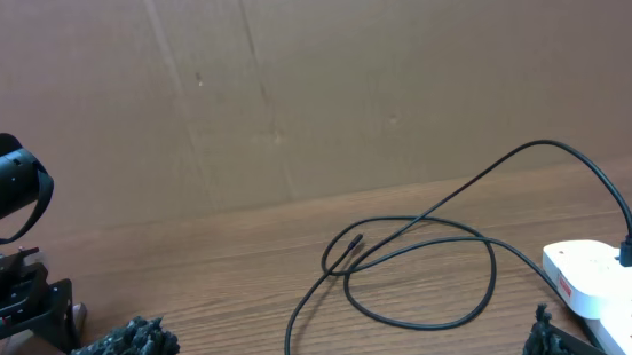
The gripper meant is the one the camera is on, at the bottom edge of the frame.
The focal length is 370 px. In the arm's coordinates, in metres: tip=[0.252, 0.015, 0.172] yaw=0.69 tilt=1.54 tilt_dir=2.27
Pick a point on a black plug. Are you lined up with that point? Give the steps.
Black plug: pixel (631, 245)
Going straight down, the gripper lands: below the image
Gap right in the image ≈ 0.196 m
Gap up in the image ≈ 0.169 m
Image right, in the arm's axes = (cos(yaw), sin(yaw)) = (cos(0.69), sin(0.69)) = (0.771, 0.637)
Image up, in the arm's axes = (-sin(yaw), cos(yaw)) = (-0.637, 0.771)
Move = gap right × image right + gap up × image up = 0.196 × (0.771, 0.637) + 0.169 × (-0.637, 0.771) = (0.043, 0.255) m
Goal = tip + move = (0.252, 0.015) + (0.043, 0.255) = (0.295, 0.270) m
Distance to move = √(0.043² + 0.255²) = 0.259 m
Lined up (within 0.02 m)? 0.259 ≥ 0.02, so no
